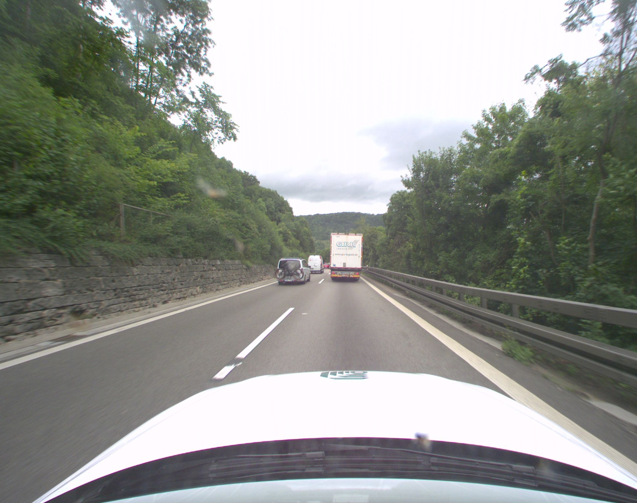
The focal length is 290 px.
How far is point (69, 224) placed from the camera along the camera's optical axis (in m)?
7.75

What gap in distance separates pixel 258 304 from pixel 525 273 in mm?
10521

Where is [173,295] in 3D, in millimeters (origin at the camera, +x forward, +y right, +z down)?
(11414, -5464, 1652)

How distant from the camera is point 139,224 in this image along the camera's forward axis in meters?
11.2

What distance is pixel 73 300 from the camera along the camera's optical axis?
739 centimetres

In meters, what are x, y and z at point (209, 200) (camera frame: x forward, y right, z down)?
(18.30, -6.52, -3.01)

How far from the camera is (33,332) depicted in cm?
636

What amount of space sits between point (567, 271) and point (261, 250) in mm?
21560

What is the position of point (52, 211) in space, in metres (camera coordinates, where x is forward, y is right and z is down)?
(7.45, -6.29, -0.93)

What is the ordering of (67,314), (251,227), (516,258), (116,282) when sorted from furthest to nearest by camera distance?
1. (251,227)
2. (516,258)
3. (116,282)
4. (67,314)

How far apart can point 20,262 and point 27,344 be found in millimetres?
1805

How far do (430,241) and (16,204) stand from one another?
2311cm

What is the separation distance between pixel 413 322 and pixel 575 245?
6728 mm

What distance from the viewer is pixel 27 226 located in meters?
6.89

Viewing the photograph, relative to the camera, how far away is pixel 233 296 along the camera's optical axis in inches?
521

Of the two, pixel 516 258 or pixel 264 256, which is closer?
pixel 516 258

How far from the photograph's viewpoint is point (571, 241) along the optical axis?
30.3 feet

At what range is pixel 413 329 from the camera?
633 centimetres

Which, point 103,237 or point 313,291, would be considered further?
point 313,291

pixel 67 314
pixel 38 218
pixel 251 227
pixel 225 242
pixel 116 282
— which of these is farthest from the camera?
pixel 251 227

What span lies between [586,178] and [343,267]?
595 inches

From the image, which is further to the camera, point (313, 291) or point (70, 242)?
point (313, 291)

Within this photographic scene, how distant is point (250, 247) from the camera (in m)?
23.2
